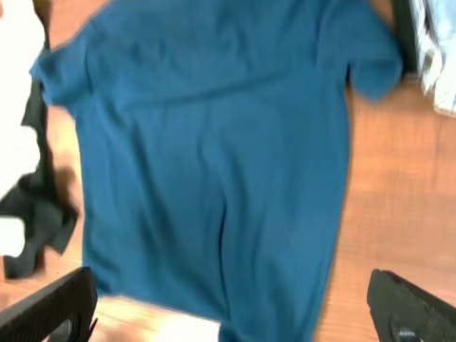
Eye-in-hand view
| the blue shirt at x=196, y=84 left or right of hand | left |
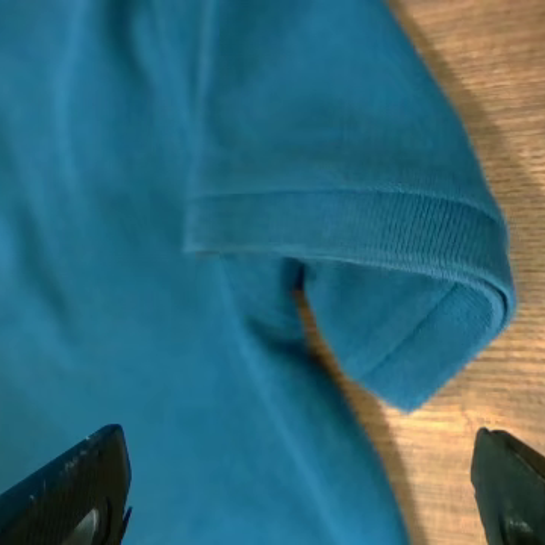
| the blue shirt at x=126, y=165 left or right of hand | left |
